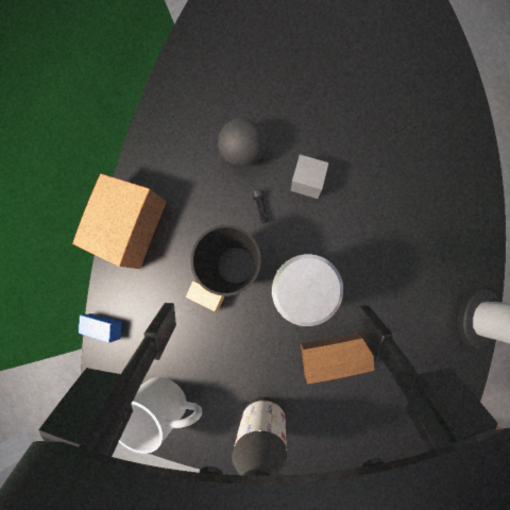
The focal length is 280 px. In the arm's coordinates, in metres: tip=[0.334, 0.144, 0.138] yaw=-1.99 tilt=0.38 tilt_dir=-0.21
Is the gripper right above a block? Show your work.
Block: at (204, 296)
Spot straight below the gripper: (272, 298)
Error right in the image ~ -0.086 m
Error up in the image ~ 0.001 m
Image right, in the arm's axes = (cos(yaw), sin(yaw)) = (cos(-1.99), sin(-1.99)) = (-0.407, -0.913)
Image up, in the arm's axes = (-sin(yaw), cos(yaw)) = (0.913, -0.407)
Move = error right * image right + error up * image up = -0.086 * (-0.407, -0.913) + 0.001 * (0.913, -0.407) = (0.036, 0.078) m
New position = tip + move = (0.334, 0.144) + (0.036, 0.078) = (0.370, 0.222) m
Distance to move = sqrt(0.036**2 + 0.078**2) = 0.086 m
Lined up (within 0.02 m)? 0.086 >= 0.02, so no
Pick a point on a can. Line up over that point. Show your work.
Can: at (307, 290)
Spot straight below the gripper: (272, 298)
Error right in the image ~ 0.032 m
Error up in the image ~ 0.013 m
Image right, in the arm's axes = (cos(yaw), sin(yaw)) = (cos(-1.99), sin(-1.99)) = (-0.407, -0.913)
Image up, in the arm's axes = (-sin(yaw), cos(yaw)) = (0.913, -0.407)
Move = error right * image right + error up * image up = 0.032 * (-0.407, -0.913) + 0.013 * (0.913, -0.407) = (-0.001, -0.035) m
New position = tip + move = (0.334, 0.144) + (-0.001, -0.035) = (0.333, 0.109) m
Distance to move = sqrt((-0.001)**2 + (-0.035)**2) = 0.035 m
Lined up to begin with (within 0.02 m)? 0.035 >= 0.02, so no
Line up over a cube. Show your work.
Cube: at (309, 176)
Spot straight below the gripper: (272, 298)
Error right in the image ~ 0.048 m
Error up in the image ~ 0.154 m
Image right, in the arm's axes = (cos(yaw), sin(yaw)) = (cos(-1.99), sin(-1.99)) = (-0.407, -0.913)
Image up, in the arm's axes = (-sin(yaw), cos(yaw)) = (0.913, -0.407)
Move = error right * image right + error up * image up = 0.048 * (-0.407, -0.913) + 0.154 * (0.913, -0.407) = (0.121, -0.107) m
New position = tip + move = (0.334, 0.144) + (0.121, -0.107) = (0.455, 0.037) m
Distance to move = sqrt(0.121**2 + (-0.107)**2) = 0.162 m
Lined up to begin with (within 0.02 m)? 0.162 >= 0.02, so no
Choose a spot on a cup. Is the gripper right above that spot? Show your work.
Cup: at (225, 260)
Spot straight below the gripper: (272, 298)
Error right in the image ~ -0.062 m
Error up in the image ~ 0.049 m
Image right, in the arm's axes = (cos(yaw), sin(yaw)) = (cos(-1.99), sin(-1.99)) = (-0.407, -0.913)
Image up, in the arm's axes = (-sin(yaw), cos(yaw)) = (0.913, -0.407)
Move = error right * image right + error up * image up = -0.062 * (-0.407, -0.913) + 0.049 * (0.913, -0.407) = (0.070, 0.037) m
New position = tip + move = (0.334, 0.144) + (0.070, 0.037) = (0.404, 0.181) m
Distance to move = sqrt(0.070**2 + 0.037**2) = 0.079 m
Lined up (within 0.02 m)? 0.079 >= 0.02, so no
